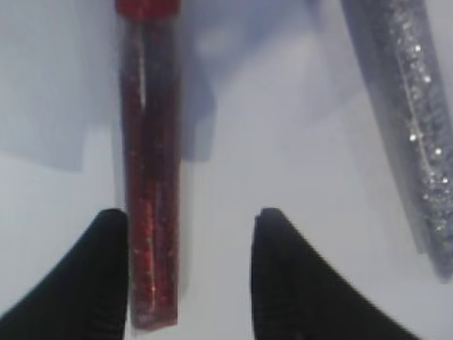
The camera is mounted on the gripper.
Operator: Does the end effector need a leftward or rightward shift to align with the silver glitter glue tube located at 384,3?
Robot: right
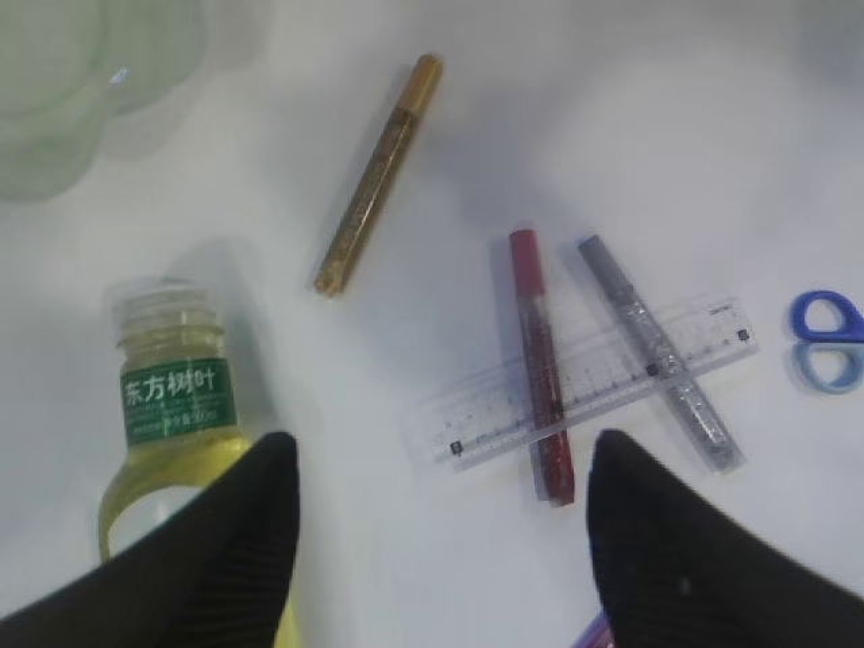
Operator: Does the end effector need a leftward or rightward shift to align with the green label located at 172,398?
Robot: left
